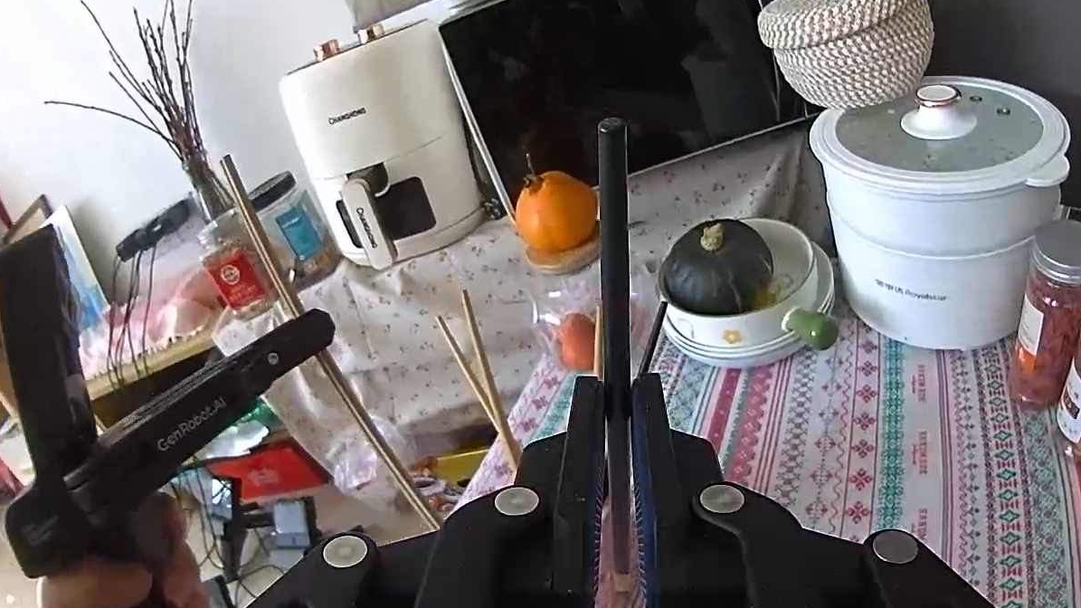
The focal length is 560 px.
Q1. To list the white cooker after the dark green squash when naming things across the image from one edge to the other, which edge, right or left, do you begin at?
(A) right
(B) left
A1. (B)

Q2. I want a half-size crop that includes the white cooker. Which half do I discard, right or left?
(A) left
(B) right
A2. (A)

